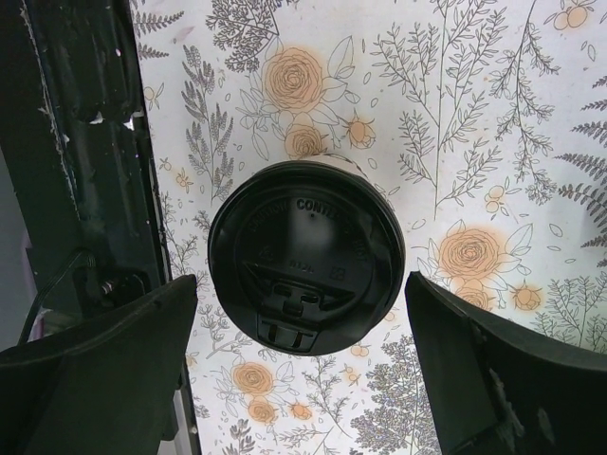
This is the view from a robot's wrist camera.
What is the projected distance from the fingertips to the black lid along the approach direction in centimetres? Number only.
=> 1.1
